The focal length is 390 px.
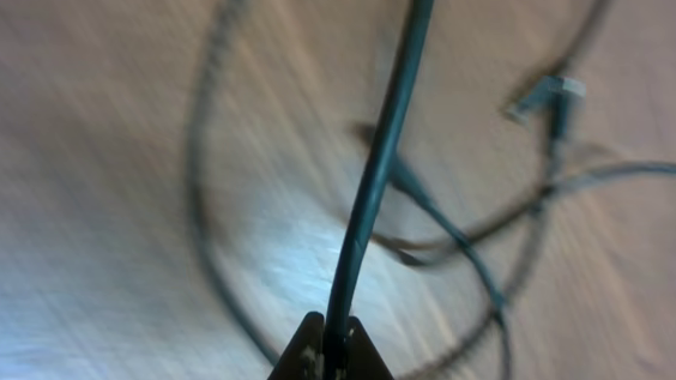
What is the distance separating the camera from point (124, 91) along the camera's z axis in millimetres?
141

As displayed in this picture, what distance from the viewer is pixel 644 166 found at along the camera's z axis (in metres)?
0.240

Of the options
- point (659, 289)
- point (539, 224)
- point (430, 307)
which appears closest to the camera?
point (430, 307)

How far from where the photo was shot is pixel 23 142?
0.429ft

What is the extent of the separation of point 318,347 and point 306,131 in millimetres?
106

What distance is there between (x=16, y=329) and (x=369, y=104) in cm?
15.8

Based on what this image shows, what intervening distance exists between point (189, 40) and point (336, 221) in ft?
0.304

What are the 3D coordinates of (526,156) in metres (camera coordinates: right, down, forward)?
(0.101, -0.018, 0.207)

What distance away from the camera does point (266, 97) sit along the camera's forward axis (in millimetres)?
159

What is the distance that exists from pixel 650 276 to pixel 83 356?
1.027 ft

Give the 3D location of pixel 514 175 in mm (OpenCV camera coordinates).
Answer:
(93, -8, 205)

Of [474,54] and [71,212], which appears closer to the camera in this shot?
[71,212]

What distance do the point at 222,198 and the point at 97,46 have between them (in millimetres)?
69

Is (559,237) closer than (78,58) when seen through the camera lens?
No

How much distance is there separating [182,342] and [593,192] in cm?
23.1

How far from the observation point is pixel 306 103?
0.165m

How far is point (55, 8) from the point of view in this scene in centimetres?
13.2

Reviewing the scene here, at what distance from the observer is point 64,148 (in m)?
0.135

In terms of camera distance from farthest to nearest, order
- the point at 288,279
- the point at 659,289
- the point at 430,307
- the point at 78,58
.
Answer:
1. the point at 659,289
2. the point at 430,307
3. the point at 288,279
4. the point at 78,58

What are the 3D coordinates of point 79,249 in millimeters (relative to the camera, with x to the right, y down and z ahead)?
(-92, 21, 138)

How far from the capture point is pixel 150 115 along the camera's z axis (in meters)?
0.144

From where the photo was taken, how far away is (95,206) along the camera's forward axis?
13.9cm
